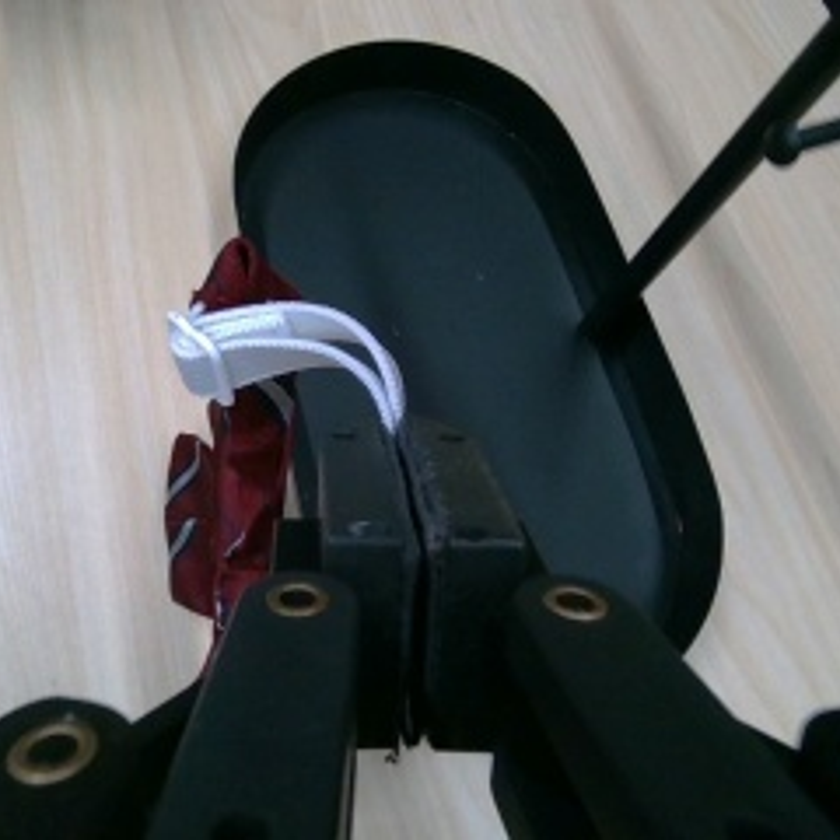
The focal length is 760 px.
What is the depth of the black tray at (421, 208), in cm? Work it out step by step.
Physical size: about 26.4 cm
Opposite edges: (302, 67), (719, 521)
Size in the image = sqrt((719 - 302)^2 + (521 - 67)^2) = 616 px
Depth = focal length * physical size / size in the image = 760 * 26.4 / 616 = 32.6 cm
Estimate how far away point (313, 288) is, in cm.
33.4
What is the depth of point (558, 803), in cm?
6.1
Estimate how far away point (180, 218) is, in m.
0.345
